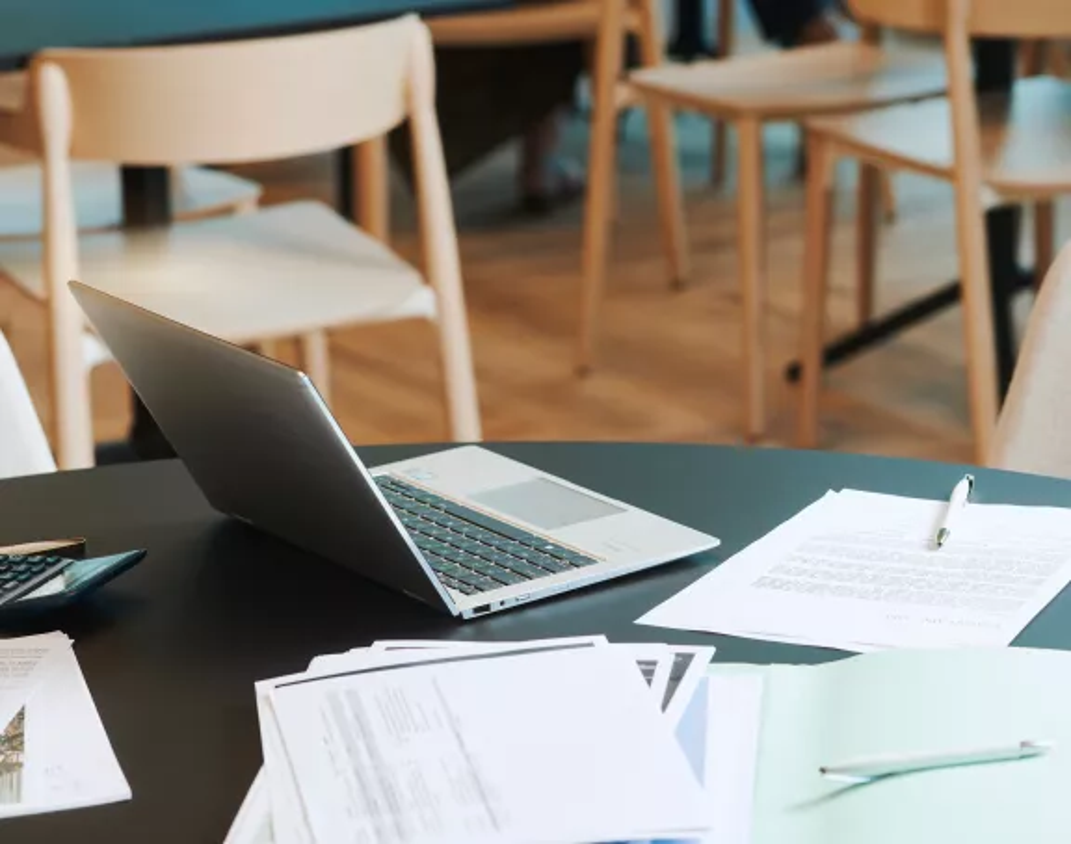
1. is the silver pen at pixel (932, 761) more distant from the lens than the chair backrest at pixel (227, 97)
No.
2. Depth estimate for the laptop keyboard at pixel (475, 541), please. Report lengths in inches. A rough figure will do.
The distance between the lens and the laptop keyboard at pixel (475, 541) is 77 inches.
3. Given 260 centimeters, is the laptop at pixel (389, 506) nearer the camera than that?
Yes.
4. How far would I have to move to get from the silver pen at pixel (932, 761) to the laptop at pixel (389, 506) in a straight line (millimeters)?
The distance from the silver pen at pixel (932, 761) to the laptop at pixel (389, 506) is 387 millimeters.
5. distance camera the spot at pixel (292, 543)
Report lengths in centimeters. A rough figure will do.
The spot at pixel (292, 543) lies at roughly 199 centimeters from the camera.
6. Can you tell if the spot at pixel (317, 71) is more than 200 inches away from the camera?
No.
